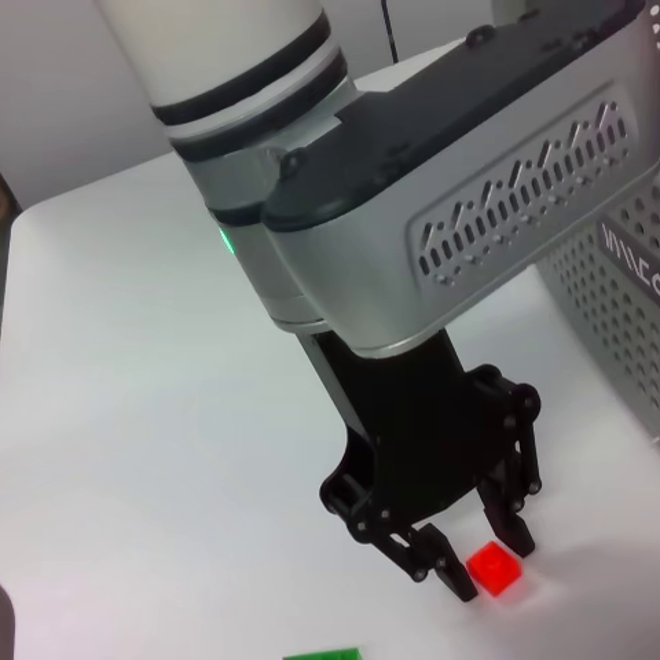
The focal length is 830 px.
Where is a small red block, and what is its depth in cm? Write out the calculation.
Pixel: (492, 567)
Endpoints: (478, 583), (508, 554)
Size in pixels = √((508 - 478)² + (583 - 554)²) = 42 px
Physical size ≈ 1.7 cm
Depth = focal length · physical size / size in pixels = 830 · 1.7 / 42 = 33.6 cm
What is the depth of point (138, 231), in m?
0.67
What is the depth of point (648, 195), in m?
0.28
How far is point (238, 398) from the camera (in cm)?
48.8
